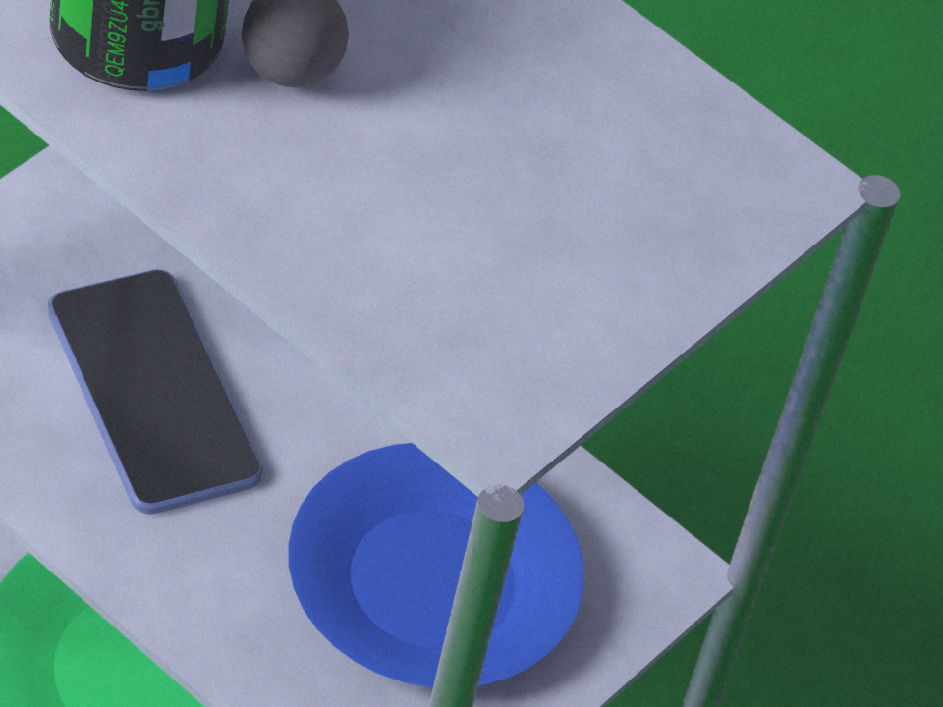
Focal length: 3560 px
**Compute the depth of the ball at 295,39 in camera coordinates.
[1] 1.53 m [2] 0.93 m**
1

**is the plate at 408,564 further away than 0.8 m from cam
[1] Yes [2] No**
1

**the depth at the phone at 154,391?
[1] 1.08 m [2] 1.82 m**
2

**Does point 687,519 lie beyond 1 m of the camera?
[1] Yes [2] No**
1

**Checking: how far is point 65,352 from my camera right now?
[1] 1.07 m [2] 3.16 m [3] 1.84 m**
3

